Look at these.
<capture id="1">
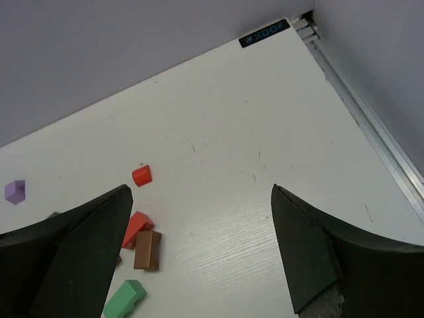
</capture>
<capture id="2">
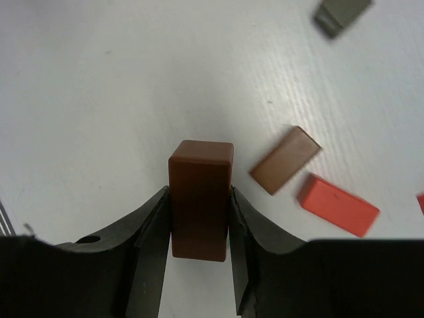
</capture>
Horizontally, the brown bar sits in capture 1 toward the left.
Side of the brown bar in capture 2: right.
